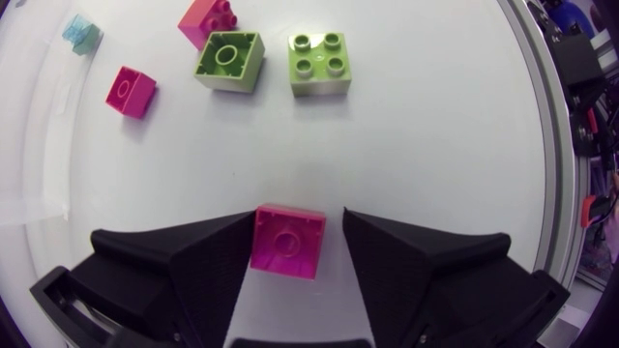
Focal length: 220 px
The distance from the camera to point x=397, y=18 is 125 millimeters.
The distance from the camera to the lime brick seen at x=321, y=66 is 106 millimeters.
The distance from the camera to point x=221, y=134 is 126 millimeters.
The distance from the camera to point x=210, y=134 is 126 millimeters.
The distance from the camera to point x=368, y=324 is 107 millimeters.
The distance from the camera to point x=240, y=337 is 111 millimeters.
Along the camera's viewing axis, point x=122, y=227 is 126 millimeters out.
